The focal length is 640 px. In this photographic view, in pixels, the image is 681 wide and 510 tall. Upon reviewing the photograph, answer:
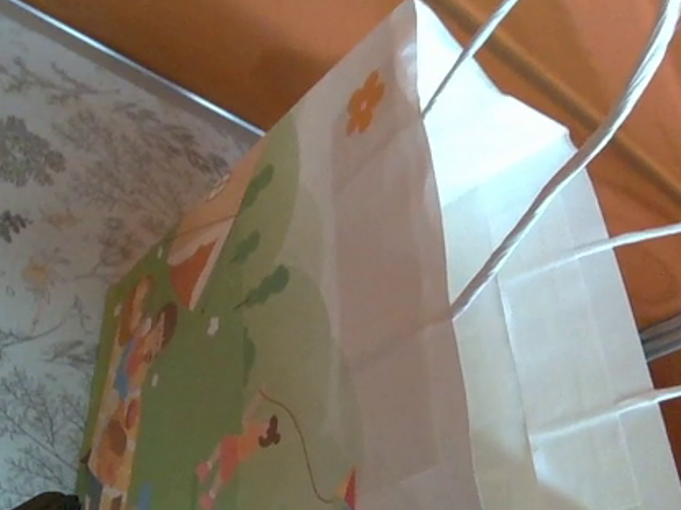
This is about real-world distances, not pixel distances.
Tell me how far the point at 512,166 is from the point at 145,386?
0.205m

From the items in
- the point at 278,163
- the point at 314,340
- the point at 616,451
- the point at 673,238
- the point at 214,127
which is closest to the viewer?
the point at 314,340

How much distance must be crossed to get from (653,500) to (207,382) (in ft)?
0.595

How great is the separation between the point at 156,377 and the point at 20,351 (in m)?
0.104

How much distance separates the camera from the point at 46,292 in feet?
1.264

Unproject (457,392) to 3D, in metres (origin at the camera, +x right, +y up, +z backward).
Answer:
(0.030, -0.036, -0.164)

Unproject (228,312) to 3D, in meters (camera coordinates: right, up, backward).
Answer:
(-0.047, -0.025, -0.274)

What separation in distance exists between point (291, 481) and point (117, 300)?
23.0 centimetres

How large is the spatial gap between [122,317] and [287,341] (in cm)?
18.1

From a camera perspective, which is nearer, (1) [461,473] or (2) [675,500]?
(1) [461,473]

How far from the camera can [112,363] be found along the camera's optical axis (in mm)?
362

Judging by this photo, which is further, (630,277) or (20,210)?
(630,277)

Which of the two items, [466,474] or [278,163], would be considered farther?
[278,163]

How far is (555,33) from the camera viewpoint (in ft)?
1.773

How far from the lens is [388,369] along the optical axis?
186 millimetres

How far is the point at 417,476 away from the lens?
0.163 metres

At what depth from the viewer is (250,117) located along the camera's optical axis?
60.1cm

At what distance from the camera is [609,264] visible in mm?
278

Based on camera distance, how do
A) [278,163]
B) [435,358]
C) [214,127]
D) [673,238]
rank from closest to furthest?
1. [435,358]
2. [278,163]
3. [214,127]
4. [673,238]

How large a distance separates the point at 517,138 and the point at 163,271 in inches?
7.73

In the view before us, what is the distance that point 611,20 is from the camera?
531 mm

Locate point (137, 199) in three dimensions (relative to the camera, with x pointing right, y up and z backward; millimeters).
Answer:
(-142, 38, -461)

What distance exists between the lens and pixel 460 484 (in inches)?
5.98
